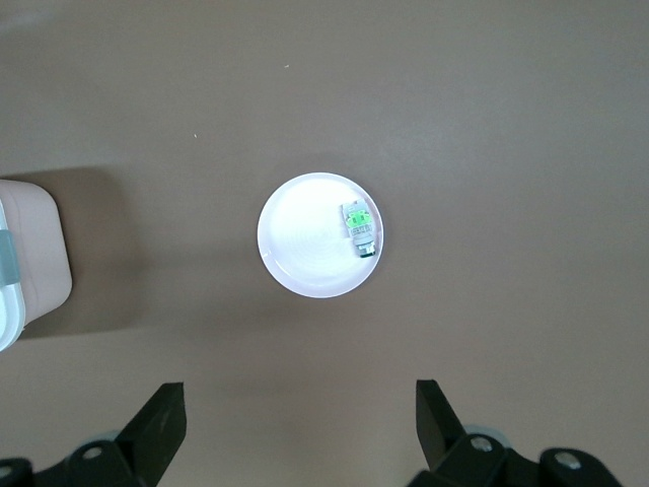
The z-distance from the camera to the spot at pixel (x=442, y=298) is 60 cm.
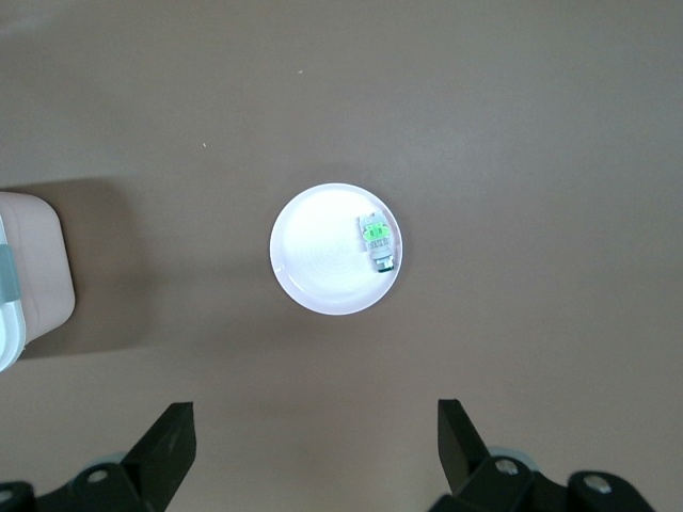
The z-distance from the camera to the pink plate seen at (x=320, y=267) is 59 cm.
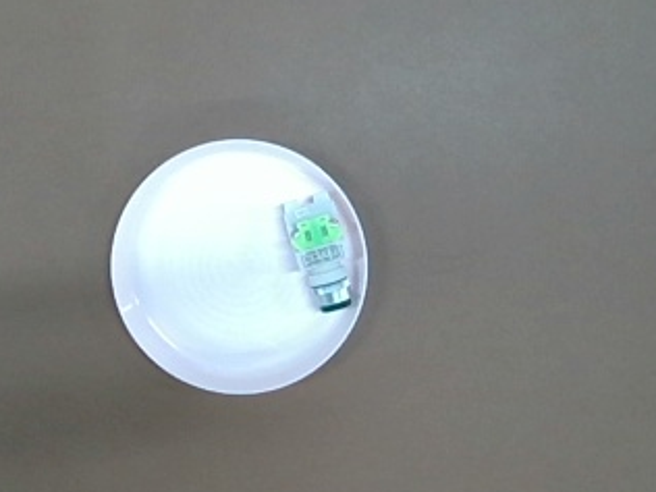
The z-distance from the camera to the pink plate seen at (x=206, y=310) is 58 cm.
